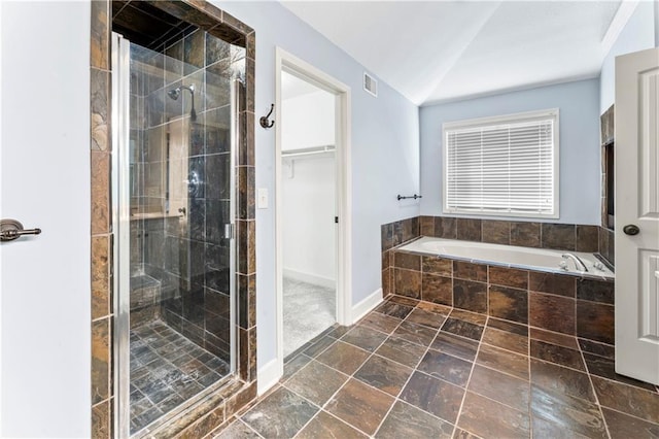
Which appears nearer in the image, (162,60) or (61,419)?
(61,419)

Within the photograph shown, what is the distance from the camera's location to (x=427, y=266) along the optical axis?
3.03 metres

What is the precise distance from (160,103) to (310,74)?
1.08m

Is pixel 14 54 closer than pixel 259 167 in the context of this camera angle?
Yes

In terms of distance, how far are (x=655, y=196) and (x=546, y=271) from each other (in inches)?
37.1

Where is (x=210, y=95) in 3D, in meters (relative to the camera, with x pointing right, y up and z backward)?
(-0.78, 0.81, -1.87)

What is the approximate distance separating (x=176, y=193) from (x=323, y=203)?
182 cm

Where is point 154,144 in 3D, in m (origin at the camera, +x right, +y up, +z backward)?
(-1.24, 0.53, -2.03)

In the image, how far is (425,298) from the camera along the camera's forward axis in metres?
3.04

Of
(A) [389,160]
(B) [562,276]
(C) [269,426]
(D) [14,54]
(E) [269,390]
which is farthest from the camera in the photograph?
(A) [389,160]

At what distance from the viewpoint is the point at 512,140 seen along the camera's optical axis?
3496 millimetres

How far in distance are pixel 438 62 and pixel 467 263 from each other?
81.9 inches

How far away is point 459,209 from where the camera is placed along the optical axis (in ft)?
12.7

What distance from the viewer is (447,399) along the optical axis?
1.64m

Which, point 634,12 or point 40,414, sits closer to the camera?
point 40,414

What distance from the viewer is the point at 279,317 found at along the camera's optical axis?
73.4 inches

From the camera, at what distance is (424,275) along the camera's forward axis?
3045 millimetres

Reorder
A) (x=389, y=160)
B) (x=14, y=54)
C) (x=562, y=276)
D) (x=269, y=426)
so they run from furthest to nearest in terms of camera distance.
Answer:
(x=389, y=160) > (x=562, y=276) > (x=269, y=426) > (x=14, y=54)

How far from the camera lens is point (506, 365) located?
1963 millimetres

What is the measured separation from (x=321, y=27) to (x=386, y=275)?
2386 millimetres

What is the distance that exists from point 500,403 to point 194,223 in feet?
7.29

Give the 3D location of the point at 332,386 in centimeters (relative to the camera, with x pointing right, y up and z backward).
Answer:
(2, -103, -176)

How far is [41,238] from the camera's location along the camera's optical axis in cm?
101
